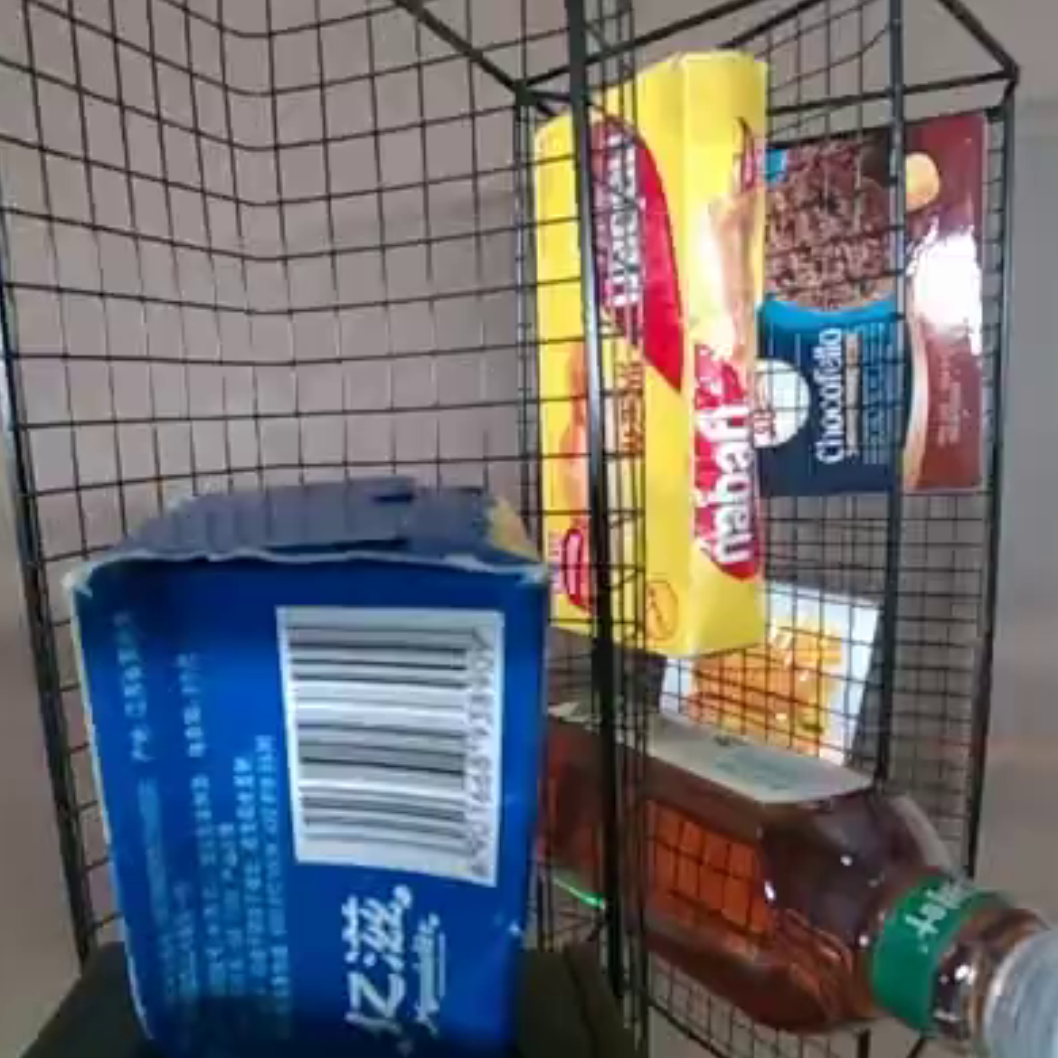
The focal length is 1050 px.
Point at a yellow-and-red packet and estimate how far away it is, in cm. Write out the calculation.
Location: (674, 139)
Endpoints: (648, 646), (651, 68)
Apparent span = sqrt((651 - 648)^2 + (646 - 68)^2) = 578 px
Physical span: about 19.4 cm
Depth = focal length * physical span / apparent span = 1050 * 19.4 / 578 = 35.2 cm
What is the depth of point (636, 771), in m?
0.362
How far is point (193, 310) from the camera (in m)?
0.680
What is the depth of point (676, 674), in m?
0.550
